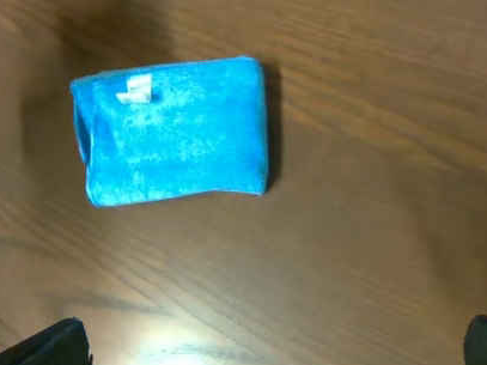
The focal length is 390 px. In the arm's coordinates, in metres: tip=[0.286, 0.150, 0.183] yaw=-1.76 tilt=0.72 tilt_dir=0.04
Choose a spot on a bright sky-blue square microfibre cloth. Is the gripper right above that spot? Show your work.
Bright sky-blue square microfibre cloth: at (174, 146)
Going straight down, the gripper lands at: (324, 323)
Error right in the image ≈ -0.107 m
Error up in the image ≈ 0.129 m
Image right, in the arm's axes = (cos(yaw), sin(yaw)) = (cos(-1.76), sin(-1.76)) = (-0.188, -0.982)
Image up, in the arm's axes = (-sin(yaw), cos(yaw)) = (0.982, -0.188)
Move = error right * image right + error up * image up = -0.107 * (-0.188, -0.982) + 0.129 * (0.982, -0.188) = (0.147, 0.081) m
New position = tip + move = (0.286, 0.150) + (0.147, 0.081) = (0.433, 0.231) m
Length of the move = sqrt(0.147^2 + 0.081^2) = 0.168 m
Lined up (within 0.02 m)? 0.168 >= 0.02, so no
